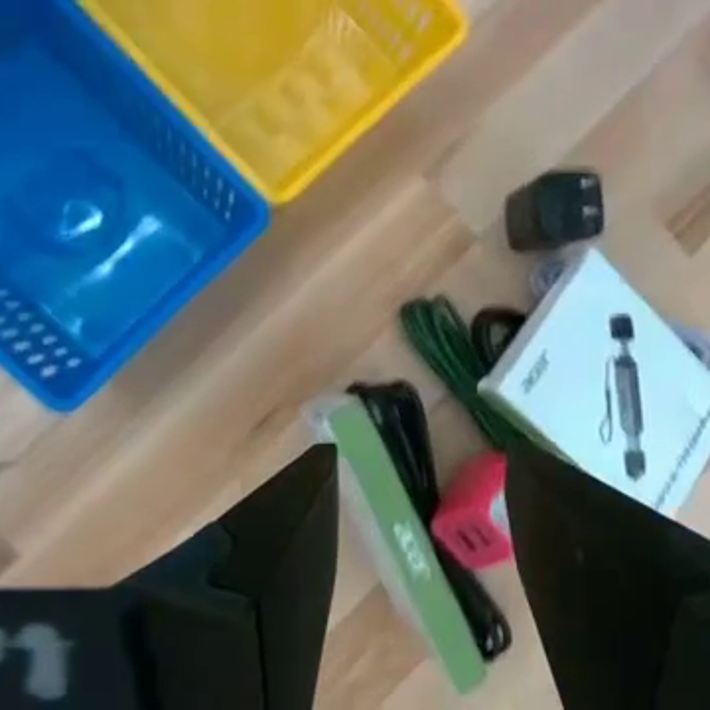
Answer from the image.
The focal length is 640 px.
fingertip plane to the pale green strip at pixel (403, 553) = 10 cm.
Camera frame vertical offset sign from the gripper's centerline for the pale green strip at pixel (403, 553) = Down.
